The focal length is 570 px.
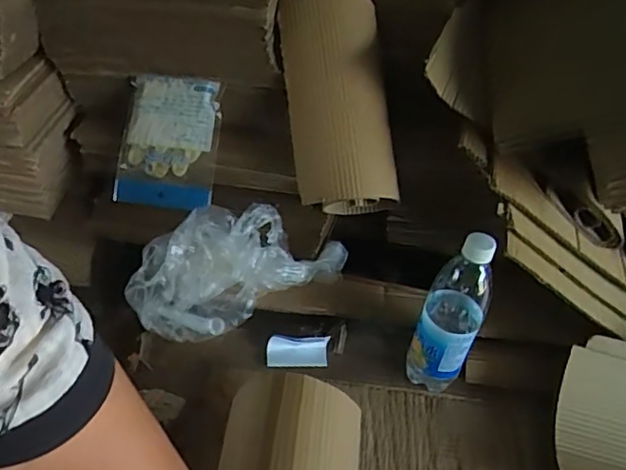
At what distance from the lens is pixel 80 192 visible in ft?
2.68

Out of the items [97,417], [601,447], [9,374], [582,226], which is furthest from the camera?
[582,226]

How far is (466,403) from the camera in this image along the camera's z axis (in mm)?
714

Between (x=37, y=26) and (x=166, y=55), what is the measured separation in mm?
184

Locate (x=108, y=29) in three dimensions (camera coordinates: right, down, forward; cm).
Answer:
(-28.0, -28.1, 78.1)

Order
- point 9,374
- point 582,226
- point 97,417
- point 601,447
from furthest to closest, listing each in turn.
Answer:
point 582,226, point 601,447, point 97,417, point 9,374

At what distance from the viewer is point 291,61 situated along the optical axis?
809 millimetres

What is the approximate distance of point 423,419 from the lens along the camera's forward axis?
0.69m

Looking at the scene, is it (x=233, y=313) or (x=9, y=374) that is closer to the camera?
(x=9, y=374)

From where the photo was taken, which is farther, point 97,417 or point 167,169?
point 167,169

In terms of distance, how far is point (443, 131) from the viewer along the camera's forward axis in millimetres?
757

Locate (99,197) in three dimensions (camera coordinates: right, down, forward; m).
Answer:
(-0.303, -0.053, 0.809)

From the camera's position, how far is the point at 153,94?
0.77 meters

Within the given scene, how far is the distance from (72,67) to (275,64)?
0.986 ft

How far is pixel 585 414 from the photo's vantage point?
2.221 ft

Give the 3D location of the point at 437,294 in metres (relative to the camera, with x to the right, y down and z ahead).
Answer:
(0.148, 0.071, 0.680)

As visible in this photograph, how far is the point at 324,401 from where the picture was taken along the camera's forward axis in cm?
59.3

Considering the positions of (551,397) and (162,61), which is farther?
(162,61)

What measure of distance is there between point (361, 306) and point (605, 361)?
0.989 feet

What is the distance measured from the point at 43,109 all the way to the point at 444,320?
2.023 feet

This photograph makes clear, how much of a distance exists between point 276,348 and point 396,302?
0.567ft

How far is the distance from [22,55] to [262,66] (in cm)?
35.1

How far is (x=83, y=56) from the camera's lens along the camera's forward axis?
0.82 metres
